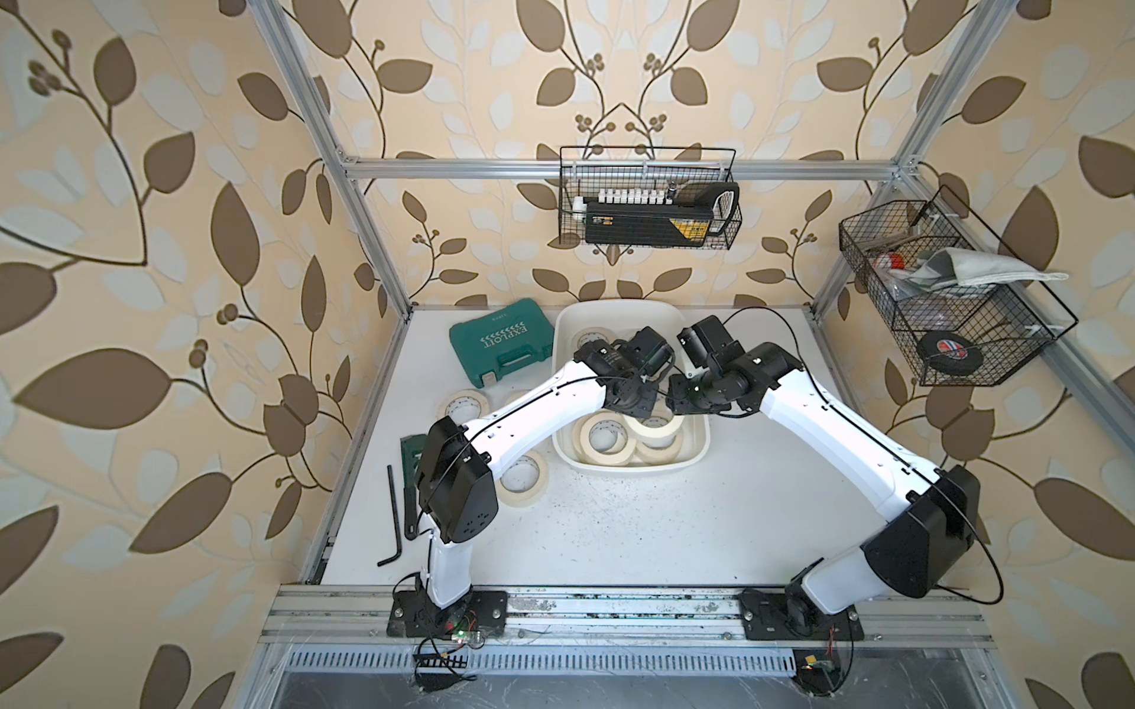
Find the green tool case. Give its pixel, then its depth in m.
(490, 345), 1.085 m
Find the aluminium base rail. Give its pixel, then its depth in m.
(551, 628), 0.743 m
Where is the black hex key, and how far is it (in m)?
(399, 547), 0.822 m
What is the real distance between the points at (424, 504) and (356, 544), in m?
0.44
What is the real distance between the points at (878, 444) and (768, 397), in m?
0.12
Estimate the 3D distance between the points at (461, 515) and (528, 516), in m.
0.43
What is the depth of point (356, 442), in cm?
102.6
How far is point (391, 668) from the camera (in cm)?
71.0
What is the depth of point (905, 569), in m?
0.45
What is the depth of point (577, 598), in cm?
77.8
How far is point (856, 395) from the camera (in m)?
1.11
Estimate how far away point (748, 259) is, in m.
1.14
